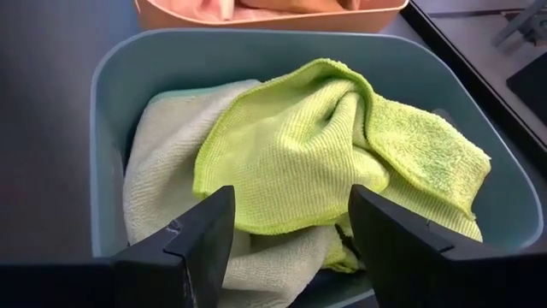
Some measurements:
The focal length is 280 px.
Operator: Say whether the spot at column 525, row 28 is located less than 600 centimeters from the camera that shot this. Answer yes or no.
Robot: yes
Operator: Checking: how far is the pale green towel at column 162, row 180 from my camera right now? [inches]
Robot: approx. 5.9 inches
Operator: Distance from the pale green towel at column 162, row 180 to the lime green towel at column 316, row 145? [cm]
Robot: approx. 8.4 centimeters
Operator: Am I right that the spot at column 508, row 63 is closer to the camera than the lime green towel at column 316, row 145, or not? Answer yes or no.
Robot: no
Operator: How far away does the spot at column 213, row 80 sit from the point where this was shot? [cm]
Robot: approx. 21.1 centimeters
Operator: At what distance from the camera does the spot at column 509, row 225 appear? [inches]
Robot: approx. 7.6 inches
